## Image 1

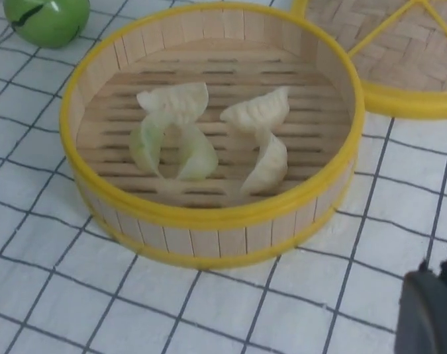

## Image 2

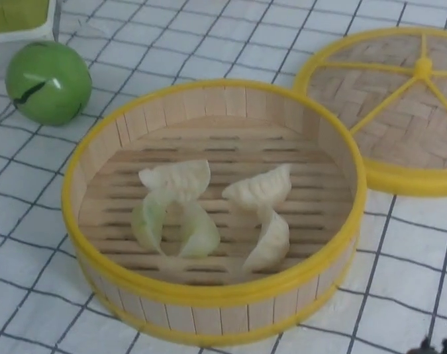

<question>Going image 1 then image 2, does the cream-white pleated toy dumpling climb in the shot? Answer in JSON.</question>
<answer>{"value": "no"}</answer>
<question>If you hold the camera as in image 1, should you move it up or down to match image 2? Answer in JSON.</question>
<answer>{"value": "up"}</answer>
